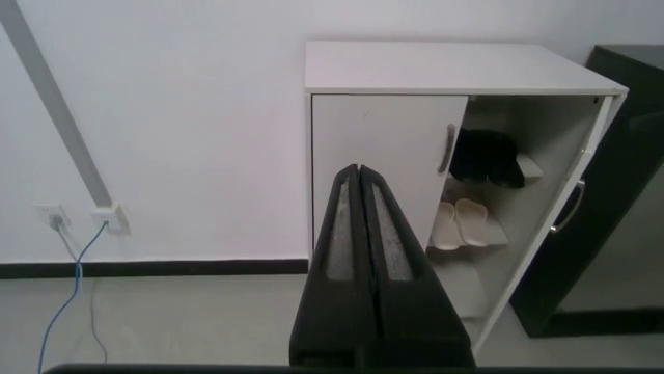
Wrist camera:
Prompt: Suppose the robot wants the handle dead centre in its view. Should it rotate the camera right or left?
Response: right

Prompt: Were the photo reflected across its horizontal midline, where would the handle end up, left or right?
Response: right

